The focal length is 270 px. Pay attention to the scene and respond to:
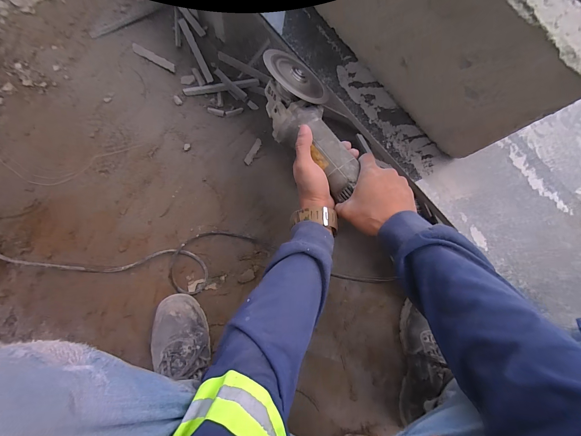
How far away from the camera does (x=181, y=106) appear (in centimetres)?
64.9

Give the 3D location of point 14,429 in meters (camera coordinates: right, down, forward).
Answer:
(-0.140, 0.107, 0.137)

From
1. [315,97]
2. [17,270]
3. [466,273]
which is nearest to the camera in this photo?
[466,273]

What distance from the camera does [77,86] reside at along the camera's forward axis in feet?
2.072

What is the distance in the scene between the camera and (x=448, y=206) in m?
0.409

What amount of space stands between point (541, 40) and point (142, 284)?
0.713 m

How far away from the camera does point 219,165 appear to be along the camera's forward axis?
0.634 meters

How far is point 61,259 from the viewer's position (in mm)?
576

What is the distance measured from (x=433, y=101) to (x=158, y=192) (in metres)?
0.564

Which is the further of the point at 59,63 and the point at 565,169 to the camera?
the point at 59,63

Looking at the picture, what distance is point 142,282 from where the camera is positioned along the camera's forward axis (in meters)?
0.588

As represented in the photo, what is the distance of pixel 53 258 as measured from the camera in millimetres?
579

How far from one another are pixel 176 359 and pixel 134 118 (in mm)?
537

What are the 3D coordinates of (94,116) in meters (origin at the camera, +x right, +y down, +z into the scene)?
(-0.451, -0.232, 0.621)

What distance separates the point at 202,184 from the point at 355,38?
1.372ft

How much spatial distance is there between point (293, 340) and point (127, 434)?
0.162 metres

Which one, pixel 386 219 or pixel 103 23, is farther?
pixel 103 23

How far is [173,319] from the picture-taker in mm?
522

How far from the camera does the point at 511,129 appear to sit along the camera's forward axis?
30.9 centimetres

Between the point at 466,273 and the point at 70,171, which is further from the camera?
the point at 70,171

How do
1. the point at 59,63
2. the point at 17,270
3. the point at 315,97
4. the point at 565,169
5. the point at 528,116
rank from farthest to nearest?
1. the point at 59,63
2. the point at 17,270
3. the point at 565,169
4. the point at 315,97
5. the point at 528,116

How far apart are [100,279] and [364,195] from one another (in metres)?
0.571

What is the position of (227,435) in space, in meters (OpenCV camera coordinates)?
(-0.047, 0.163, 0.202)
